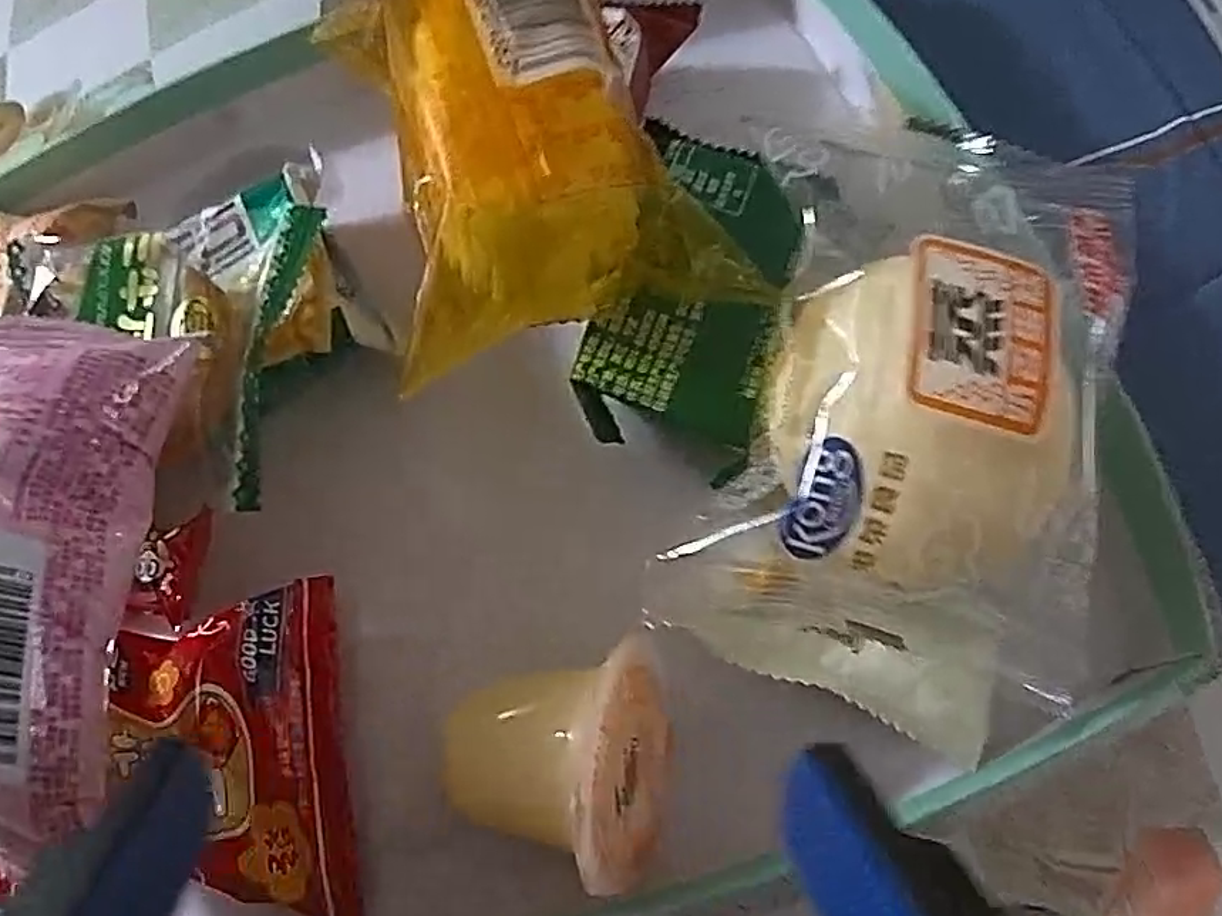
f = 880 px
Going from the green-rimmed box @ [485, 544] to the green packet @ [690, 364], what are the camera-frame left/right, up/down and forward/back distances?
1.6 inches right, 1.4 inches up, 1.0 inches back
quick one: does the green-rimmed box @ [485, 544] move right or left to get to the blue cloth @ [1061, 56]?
Right
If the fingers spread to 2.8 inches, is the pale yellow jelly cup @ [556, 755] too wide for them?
Nope
